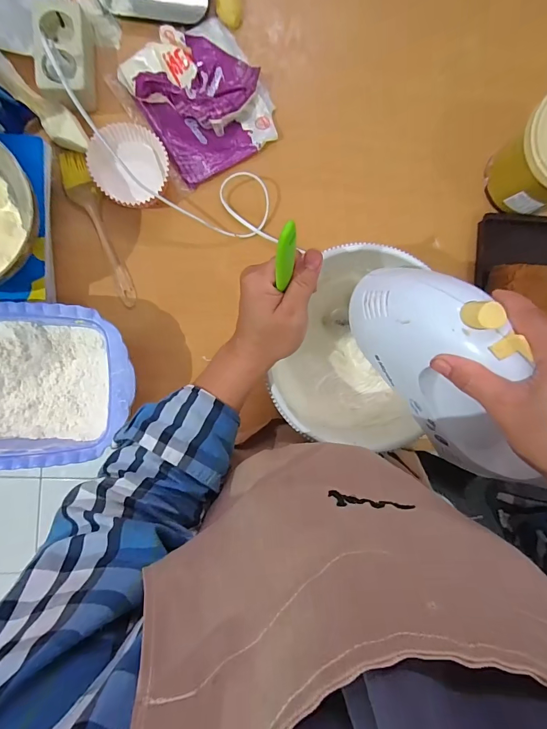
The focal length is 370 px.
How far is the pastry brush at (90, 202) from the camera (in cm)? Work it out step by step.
Opposite edges: (64, 150), (131, 308)
Physical size across the line of sight ≈ 22.0 cm
Size in pixels = √((131 − 64)² + (308 − 150)²) = 172 px
Depth = focal length × physical size ÷ size in pixels = 370 × 22.0 ÷ 172 = 47.3 cm
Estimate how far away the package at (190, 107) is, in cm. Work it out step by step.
Opposite edges: (160, 26), (246, 158)
Physical size across the line of sight ≈ 19.9 cm
Size in pixels = √((246 − 160)² + (158 − 26)²) = 158 px
Depth = focal length × physical size ÷ size in pixels = 370 × 19.9 ÷ 158 = 46.6 cm
